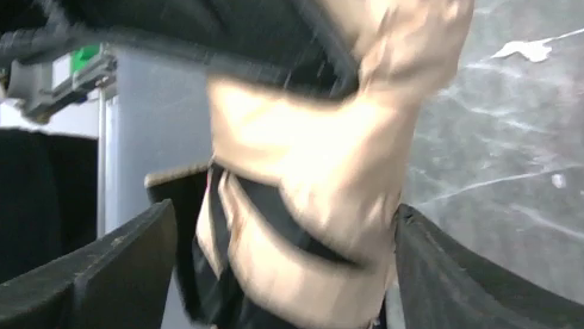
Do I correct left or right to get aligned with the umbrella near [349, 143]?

Right

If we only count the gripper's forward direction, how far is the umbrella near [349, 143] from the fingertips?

About 0.2 inches

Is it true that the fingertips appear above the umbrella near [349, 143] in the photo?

No

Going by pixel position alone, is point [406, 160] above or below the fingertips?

Above

